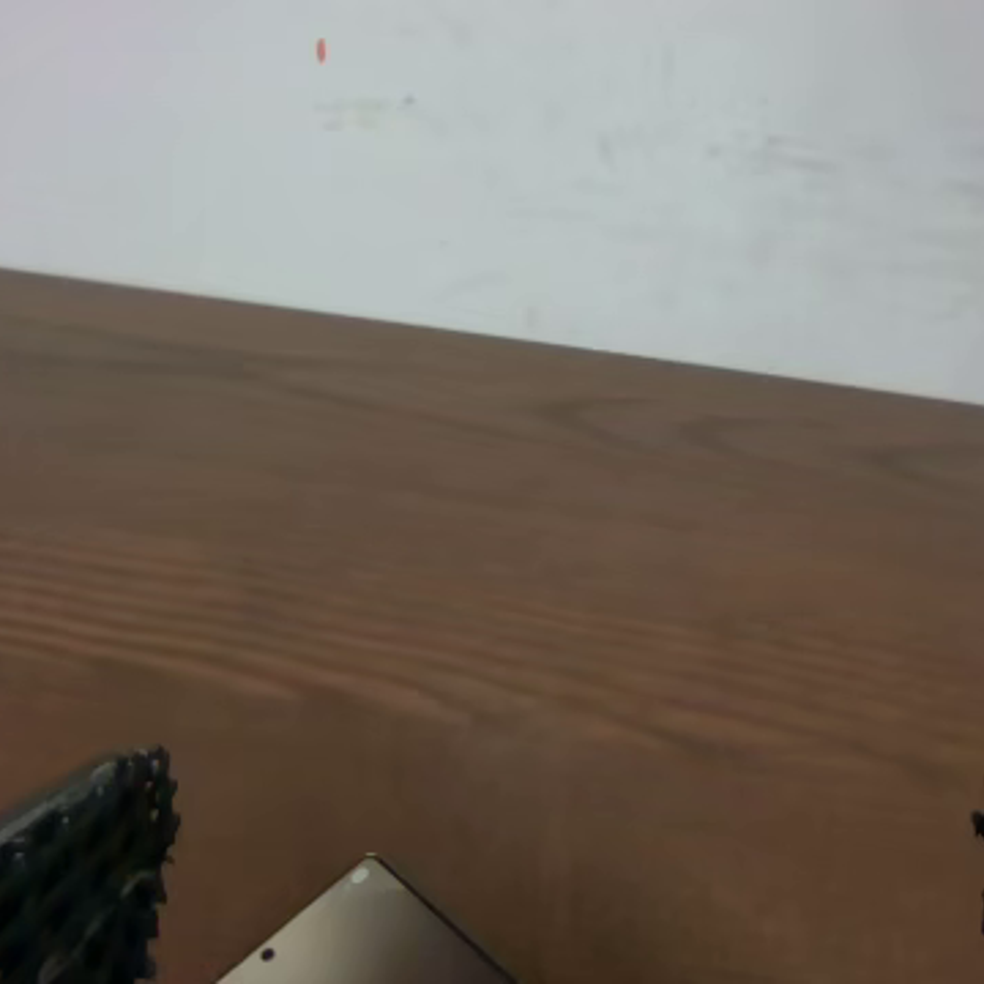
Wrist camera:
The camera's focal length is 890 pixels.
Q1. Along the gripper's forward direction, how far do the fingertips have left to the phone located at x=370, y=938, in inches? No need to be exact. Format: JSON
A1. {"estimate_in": 4}

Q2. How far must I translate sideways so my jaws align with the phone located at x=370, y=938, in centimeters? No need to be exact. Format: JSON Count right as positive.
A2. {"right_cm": -6}

